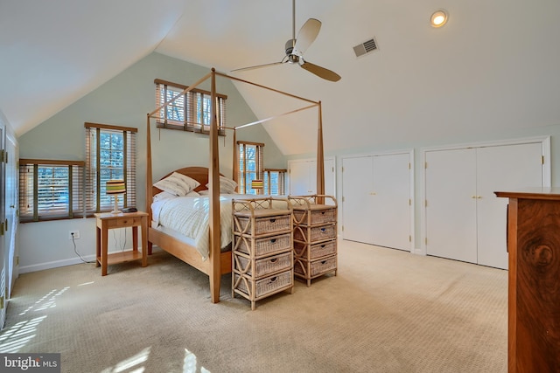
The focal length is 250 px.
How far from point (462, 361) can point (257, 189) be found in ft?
13.9

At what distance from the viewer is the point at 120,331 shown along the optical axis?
77.4 inches

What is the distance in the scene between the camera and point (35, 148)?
3.31 metres

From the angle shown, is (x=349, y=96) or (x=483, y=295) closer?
(x=483, y=295)

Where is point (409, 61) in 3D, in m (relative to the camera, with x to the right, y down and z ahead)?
(1.64, -1.59, 3.21)

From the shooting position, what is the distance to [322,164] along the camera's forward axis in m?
3.41

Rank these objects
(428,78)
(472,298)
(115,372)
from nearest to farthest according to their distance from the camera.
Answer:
(115,372), (472,298), (428,78)

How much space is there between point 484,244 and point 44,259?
6018 mm

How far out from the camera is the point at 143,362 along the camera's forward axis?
1629 mm

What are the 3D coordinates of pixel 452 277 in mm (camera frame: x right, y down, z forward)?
(2135, 1124, 3129)

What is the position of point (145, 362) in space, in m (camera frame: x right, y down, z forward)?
(-0.86, 1.13, 1.62)

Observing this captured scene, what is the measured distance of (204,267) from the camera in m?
2.58

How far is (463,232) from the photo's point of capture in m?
3.73

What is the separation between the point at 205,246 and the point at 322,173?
1.77 m

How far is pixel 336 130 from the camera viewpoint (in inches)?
191

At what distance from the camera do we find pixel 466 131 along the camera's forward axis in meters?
3.62

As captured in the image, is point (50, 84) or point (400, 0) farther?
point (400, 0)

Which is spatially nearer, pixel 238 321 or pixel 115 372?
pixel 115 372

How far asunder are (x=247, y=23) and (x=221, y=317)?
3574 mm

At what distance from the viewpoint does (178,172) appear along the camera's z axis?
4.43m

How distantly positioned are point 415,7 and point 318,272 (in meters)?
3.10

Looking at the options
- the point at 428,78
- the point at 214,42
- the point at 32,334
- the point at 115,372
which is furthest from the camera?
the point at 214,42

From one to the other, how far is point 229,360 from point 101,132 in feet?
12.2
